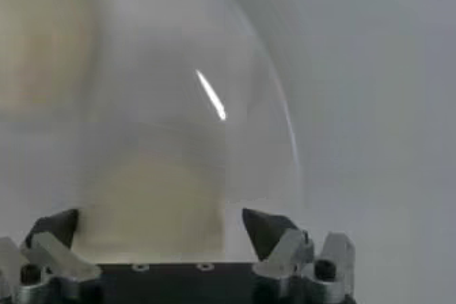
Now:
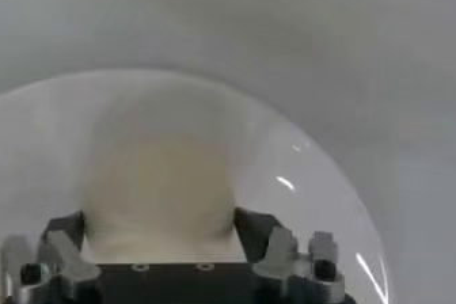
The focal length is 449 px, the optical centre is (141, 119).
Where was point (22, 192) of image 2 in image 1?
out of view
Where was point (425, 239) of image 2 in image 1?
[325, 55]
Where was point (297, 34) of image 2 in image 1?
out of view
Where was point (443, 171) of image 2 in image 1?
out of view
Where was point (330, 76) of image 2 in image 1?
out of view
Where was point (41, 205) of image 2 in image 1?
out of view
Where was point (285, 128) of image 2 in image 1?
out of view
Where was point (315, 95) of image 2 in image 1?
out of view
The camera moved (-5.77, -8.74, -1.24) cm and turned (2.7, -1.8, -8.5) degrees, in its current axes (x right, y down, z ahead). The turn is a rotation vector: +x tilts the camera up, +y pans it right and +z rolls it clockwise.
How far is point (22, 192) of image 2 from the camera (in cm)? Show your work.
Same point in image 1: out of view, so can't triangulate
Depth ≈ 22.1 cm
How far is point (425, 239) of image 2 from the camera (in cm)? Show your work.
Same point in image 1: (325, 55)
Lens distortion: small
With the camera's turn undone = (325, 55) rotated by (-2.7, 1.8, 8.5) degrees = (347, 105)
Parallax in y = 105 − 239 = -134 px
Pixels from centre = 105 − 119 = -14 px
Depth = (focal length × move down − pixels from centre × move ahead) ÷ parallax = (449 × (-8.74) − (-14) × (-1.24)) ÷ (-134) = (-3924.26 − 17.36) ÷ (-134) = -3941.62 ÷ (-134) = 29.4 cm
